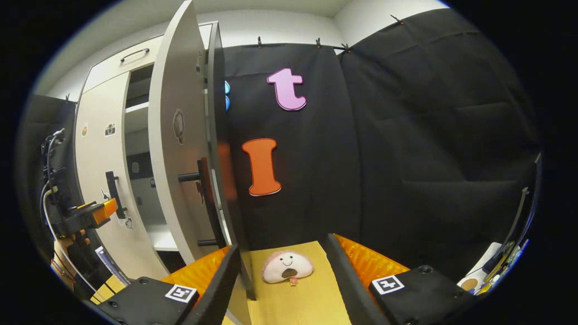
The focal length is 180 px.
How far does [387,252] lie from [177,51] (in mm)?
1308

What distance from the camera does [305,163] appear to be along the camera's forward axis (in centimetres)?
100.4

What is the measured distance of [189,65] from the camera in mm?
234

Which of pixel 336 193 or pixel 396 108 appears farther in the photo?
pixel 336 193

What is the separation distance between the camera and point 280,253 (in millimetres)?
689

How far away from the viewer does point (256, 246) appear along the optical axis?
982 millimetres

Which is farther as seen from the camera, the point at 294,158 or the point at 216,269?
the point at 294,158

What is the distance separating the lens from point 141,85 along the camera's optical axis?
403mm

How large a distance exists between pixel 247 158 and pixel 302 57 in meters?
0.810

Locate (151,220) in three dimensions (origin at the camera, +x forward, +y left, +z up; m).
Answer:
(0.549, 0.581, -0.272)

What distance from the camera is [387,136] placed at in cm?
85.7

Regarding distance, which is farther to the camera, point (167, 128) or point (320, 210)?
point (320, 210)

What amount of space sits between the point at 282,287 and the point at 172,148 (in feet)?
2.491

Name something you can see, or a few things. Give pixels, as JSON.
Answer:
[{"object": "wooden floor", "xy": [299, 315]}]

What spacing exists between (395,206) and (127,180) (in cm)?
115.5

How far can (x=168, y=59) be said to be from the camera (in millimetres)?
139

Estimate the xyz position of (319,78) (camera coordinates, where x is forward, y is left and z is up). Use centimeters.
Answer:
(98.2, -19.2, 58.7)

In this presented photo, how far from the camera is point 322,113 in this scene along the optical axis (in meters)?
1.003
